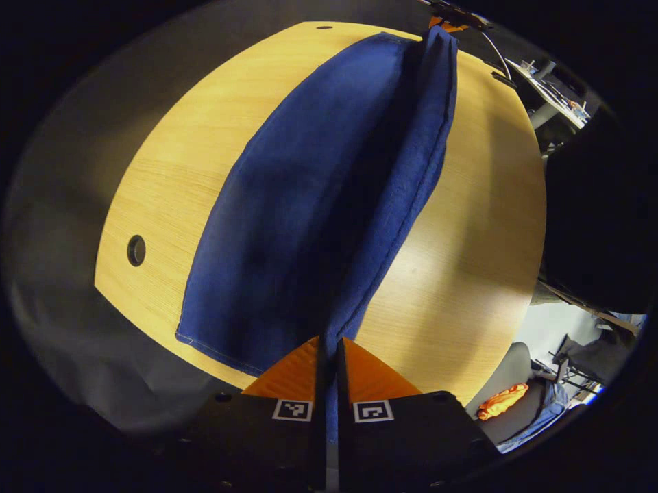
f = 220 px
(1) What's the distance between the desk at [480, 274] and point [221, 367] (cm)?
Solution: 30.3 centimetres.
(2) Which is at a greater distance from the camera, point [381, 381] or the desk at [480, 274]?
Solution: The desk at [480, 274].
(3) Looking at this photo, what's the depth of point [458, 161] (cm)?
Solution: 18.6 centimetres.
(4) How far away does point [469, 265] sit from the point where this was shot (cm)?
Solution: 18.2 centimetres.
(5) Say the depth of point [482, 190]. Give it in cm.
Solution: 18.2 centimetres.
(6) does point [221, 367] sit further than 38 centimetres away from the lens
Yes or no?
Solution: No.
